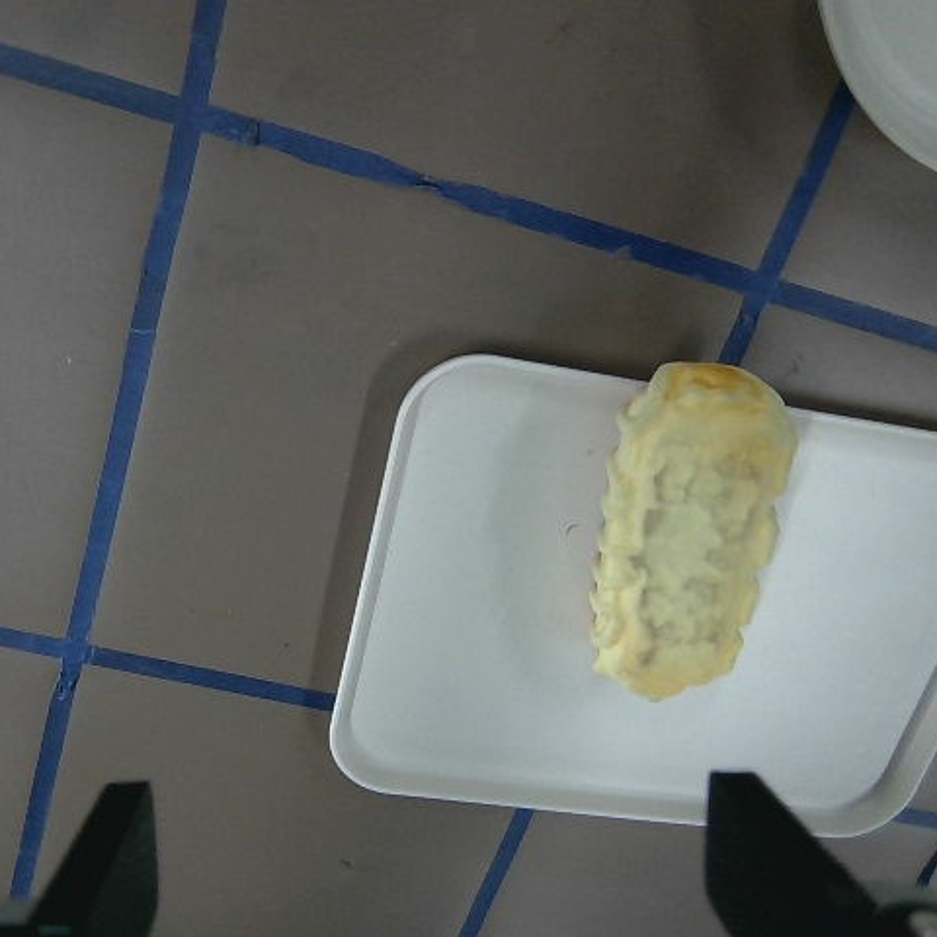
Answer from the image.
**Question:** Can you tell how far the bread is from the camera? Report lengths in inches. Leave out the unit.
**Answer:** 13.4

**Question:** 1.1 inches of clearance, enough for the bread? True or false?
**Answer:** false

